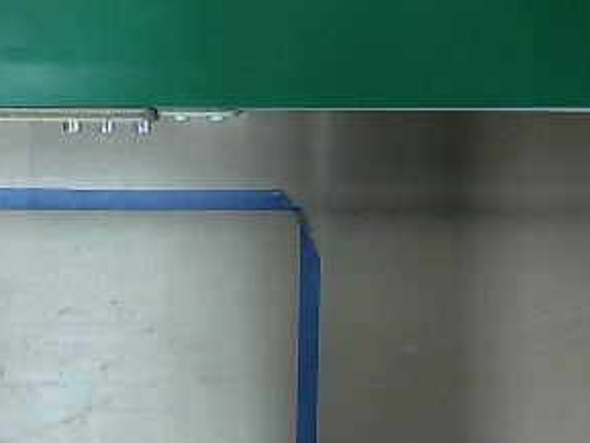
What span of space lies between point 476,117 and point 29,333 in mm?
242

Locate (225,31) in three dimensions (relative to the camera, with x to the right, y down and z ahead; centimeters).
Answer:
(-2.8, -7.6, 38.0)

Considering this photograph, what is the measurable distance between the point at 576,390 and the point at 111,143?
261mm

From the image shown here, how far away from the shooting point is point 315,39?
382 mm

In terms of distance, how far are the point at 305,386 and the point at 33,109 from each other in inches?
7.64

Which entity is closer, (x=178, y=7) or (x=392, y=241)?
(x=178, y=7)

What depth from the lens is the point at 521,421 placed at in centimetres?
48.1

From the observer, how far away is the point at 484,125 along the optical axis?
461 mm

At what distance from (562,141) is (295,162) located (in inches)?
5.11

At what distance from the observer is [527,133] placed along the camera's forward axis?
462 millimetres

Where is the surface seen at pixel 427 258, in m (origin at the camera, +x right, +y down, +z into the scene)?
(0.065, 0.018, 0.468)

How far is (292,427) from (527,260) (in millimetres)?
143

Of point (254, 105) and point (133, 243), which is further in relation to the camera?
point (133, 243)

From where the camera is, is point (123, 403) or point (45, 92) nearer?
point (45, 92)

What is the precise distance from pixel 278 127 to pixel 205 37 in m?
0.09

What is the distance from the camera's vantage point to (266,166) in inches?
17.99

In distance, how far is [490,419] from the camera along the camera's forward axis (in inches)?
18.90

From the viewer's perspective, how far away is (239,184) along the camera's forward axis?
1.501 feet

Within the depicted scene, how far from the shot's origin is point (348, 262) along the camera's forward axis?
0.47 meters

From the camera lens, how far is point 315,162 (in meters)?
0.46

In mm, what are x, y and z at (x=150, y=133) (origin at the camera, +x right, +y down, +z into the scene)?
(-70, -42, 452)
